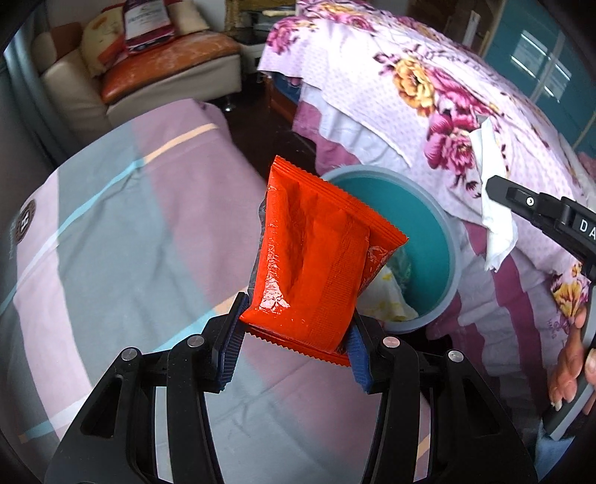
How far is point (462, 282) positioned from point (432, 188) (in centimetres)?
22.3

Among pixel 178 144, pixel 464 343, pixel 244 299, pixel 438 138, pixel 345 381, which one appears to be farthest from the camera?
pixel 464 343

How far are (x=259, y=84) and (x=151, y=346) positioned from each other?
1457mm

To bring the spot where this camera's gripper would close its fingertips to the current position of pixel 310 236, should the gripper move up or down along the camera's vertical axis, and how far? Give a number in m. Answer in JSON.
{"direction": "up", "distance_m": 0.038}

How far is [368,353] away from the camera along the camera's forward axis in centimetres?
7.2

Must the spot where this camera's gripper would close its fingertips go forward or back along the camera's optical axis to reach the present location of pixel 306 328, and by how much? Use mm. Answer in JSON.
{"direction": "back", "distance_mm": 42}

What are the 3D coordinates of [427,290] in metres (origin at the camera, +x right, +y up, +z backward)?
(0.205, -0.072, -0.297)

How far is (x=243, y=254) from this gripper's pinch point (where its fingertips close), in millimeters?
70

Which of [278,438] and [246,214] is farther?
[246,214]

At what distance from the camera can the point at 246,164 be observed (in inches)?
8.97

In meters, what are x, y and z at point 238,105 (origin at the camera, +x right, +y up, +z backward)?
(-0.301, 0.773, -1.097)

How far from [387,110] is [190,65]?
0.828 meters

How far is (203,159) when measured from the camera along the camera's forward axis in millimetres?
225

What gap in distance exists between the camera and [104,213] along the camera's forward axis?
190 mm

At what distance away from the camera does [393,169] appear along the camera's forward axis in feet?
1.386

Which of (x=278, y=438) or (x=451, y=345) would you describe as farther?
(x=451, y=345)

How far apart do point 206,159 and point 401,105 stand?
1.110ft

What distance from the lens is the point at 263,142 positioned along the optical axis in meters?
0.973

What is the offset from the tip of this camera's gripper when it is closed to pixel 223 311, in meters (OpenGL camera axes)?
(-0.051, -0.017, -0.031)

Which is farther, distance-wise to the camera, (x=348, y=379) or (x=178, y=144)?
(x=178, y=144)

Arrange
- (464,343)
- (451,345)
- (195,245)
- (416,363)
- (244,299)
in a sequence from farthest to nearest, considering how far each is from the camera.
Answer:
(451,345) > (464,343) > (195,245) > (244,299) > (416,363)

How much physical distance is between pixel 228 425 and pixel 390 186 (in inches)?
14.24

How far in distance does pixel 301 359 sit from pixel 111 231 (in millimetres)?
217

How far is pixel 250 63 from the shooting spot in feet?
3.286

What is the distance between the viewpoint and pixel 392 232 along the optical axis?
112 mm

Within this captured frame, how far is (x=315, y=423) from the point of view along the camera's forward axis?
12.9 cm

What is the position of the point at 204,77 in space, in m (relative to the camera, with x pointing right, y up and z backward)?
(-0.380, 0.719, -0.755)
